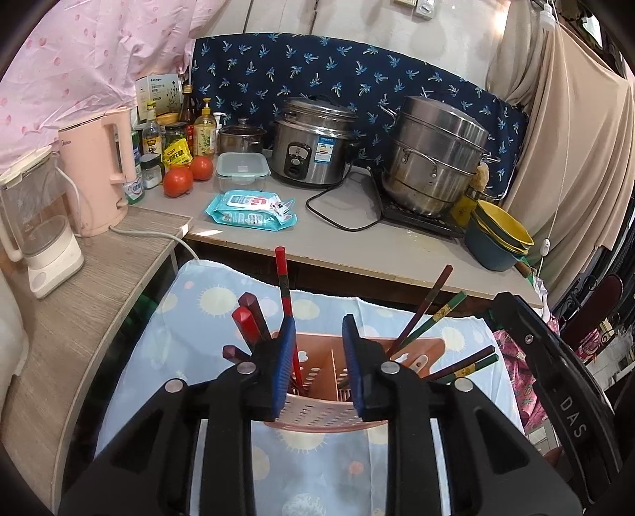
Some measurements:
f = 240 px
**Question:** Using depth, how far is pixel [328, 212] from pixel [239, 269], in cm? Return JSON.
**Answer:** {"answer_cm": 28}

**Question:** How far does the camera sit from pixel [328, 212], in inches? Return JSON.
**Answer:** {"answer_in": 25}

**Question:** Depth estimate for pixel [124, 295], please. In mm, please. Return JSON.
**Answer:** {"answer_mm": 283}

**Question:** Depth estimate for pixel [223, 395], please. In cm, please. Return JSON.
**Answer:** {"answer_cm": 6}

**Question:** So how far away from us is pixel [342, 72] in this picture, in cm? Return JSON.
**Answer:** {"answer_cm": 70}

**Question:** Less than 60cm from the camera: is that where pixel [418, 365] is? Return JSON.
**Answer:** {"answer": true}

